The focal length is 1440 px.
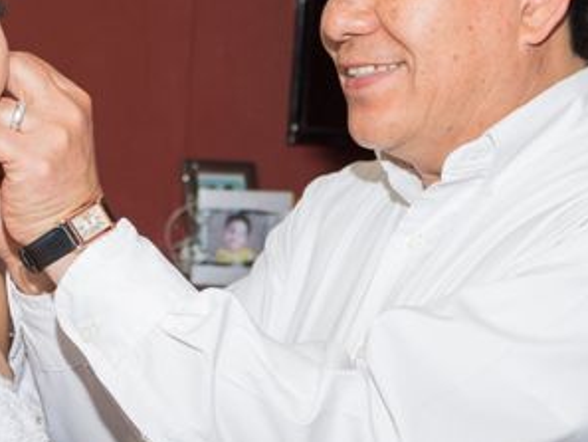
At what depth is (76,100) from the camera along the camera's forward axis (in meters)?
1.65

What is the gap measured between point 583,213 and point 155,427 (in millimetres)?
532

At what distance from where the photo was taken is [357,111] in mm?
1834

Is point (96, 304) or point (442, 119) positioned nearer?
point (96, 304)

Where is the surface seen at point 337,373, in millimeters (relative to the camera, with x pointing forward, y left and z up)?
(1523, -46, -160)

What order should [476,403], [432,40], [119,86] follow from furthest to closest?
1. [119,86]
2. [432,40]
3. [476,403]

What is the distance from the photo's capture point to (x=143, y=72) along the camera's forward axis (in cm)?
410

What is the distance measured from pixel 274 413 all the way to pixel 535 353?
0.90ft

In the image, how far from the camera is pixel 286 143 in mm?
4306

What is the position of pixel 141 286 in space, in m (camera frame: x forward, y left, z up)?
(1.54, 0.16, -0.07)

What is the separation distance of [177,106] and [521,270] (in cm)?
269

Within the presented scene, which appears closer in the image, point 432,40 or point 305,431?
point 305,431

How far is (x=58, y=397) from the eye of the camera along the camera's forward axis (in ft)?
6.16

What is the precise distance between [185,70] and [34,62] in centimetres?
248

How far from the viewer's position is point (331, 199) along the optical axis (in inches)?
83.8

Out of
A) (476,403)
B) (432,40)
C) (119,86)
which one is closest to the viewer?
(476,403)

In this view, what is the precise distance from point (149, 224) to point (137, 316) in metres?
2.64

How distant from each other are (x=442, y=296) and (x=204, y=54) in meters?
2.58

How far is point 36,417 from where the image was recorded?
1862mm

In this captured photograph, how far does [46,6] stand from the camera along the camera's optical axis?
3.95 meters

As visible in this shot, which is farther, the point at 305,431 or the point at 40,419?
the point at 40,419

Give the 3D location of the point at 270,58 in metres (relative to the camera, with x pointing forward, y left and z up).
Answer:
(4.27, 0.07, 0.48)

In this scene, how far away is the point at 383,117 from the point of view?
71.1 inches
